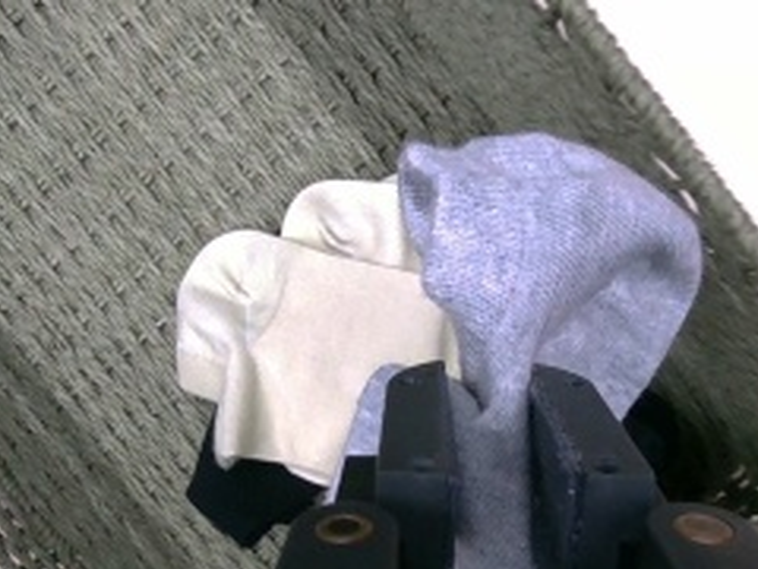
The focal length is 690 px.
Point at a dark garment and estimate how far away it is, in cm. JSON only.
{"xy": [251, 497], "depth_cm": 25.2}
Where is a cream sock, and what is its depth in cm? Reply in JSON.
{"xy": [298, 317], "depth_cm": 24.9}
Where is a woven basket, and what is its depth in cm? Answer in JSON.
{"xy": [14, 150], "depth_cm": 27.7}
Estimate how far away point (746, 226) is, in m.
0.156
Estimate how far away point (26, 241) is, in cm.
28.0
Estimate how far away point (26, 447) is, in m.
0.287
